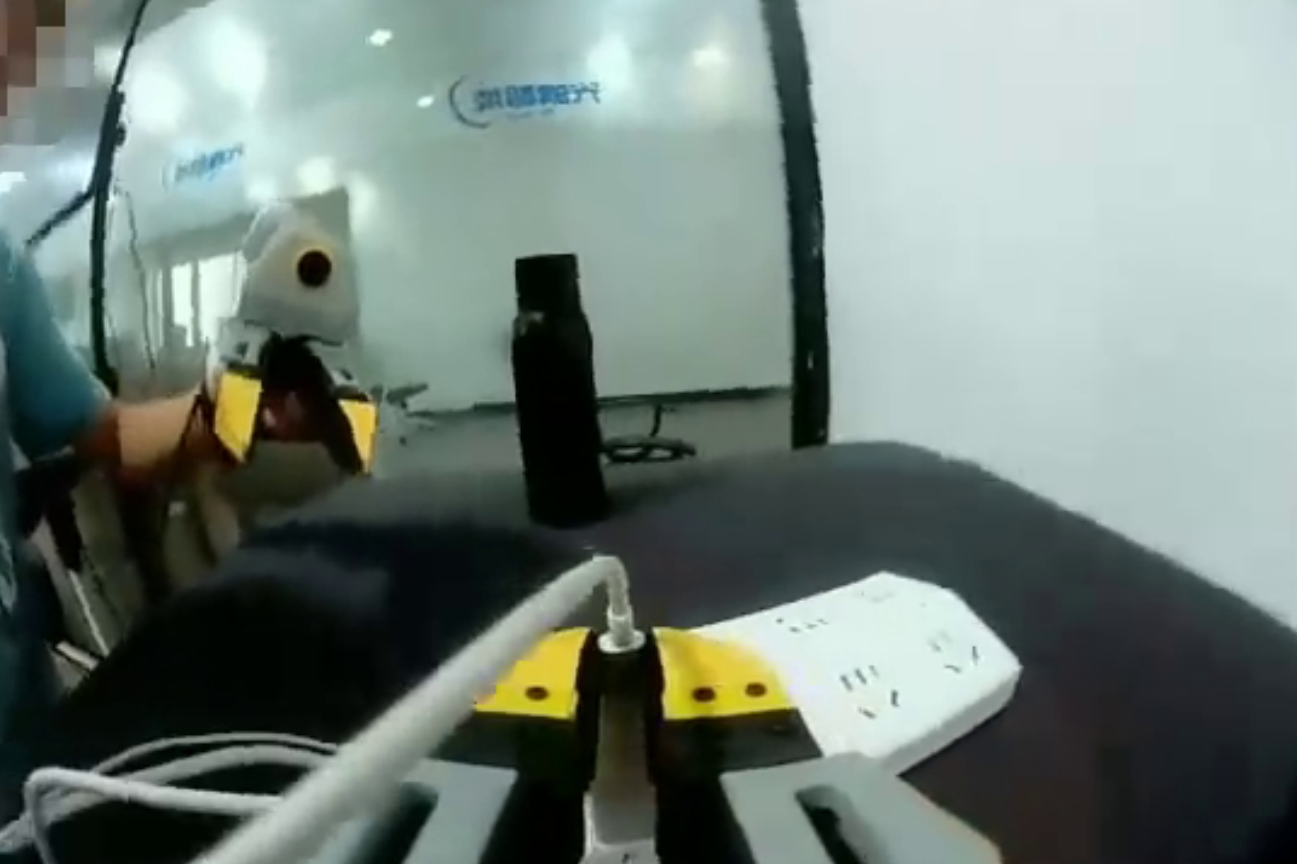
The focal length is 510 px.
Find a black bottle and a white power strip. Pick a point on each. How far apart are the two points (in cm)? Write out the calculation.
Black bottle: pixel (557, 393), depth ≈ 38.1 cm
White power strip: pixel (884, 674), depth ≈ 15.3 cm
Difference in the image plane ≈ 18.2 cm
Depth difference = 38.1 − 15.3 = 22.8 cm
Straight-line distance = √(difference in the image plane² + depth difference²) = √(18.2² + 22.8²) = 29.2 cm
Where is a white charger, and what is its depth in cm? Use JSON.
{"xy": [620, 780], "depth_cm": 9.9}
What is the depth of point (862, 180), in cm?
59.2
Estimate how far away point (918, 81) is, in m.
0.432
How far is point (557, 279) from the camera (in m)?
0.371
